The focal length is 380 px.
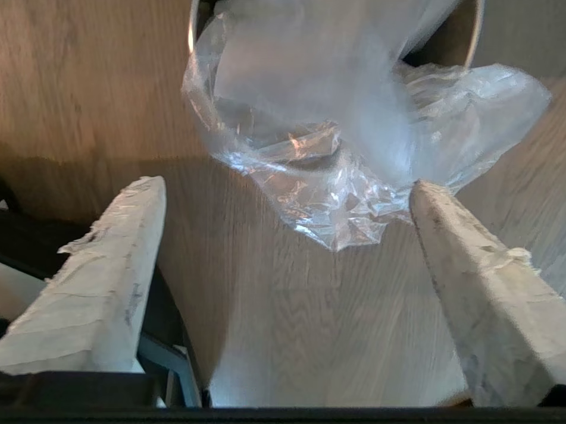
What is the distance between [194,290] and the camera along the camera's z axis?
2.356 ft

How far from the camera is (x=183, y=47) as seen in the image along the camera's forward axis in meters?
0.54

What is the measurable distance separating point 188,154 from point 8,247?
29.2cm

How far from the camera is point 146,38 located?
1.718 feet

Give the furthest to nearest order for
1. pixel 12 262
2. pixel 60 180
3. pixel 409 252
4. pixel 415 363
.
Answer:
pixel 415 363 → pixel 409 252 → pixel 60 180 → pixel 12 262

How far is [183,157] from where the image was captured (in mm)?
604

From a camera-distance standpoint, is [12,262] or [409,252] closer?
[12,262]

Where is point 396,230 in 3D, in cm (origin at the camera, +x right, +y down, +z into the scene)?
(20.1, 3.3, 69.8)

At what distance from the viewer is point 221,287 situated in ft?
2.37

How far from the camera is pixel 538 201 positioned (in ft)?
2.33

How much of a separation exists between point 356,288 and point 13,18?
2.283ft

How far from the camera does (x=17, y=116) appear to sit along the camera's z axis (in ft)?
1.78

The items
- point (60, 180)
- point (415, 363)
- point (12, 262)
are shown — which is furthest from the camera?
point (415, 363)

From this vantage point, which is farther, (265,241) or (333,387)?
(333,387)

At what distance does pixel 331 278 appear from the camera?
73.3 centimetres

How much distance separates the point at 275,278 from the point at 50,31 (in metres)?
0.53

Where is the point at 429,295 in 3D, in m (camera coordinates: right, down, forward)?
(0.291, 0.167, 0.783)

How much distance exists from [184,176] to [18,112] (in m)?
0.26

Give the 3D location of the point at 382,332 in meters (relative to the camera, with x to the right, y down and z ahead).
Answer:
(0.208, 0.254, 0.820)

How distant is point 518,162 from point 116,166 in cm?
67.1

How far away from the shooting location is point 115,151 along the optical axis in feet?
1.92

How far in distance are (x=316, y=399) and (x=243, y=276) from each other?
409 mm

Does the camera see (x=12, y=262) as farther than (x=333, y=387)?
No
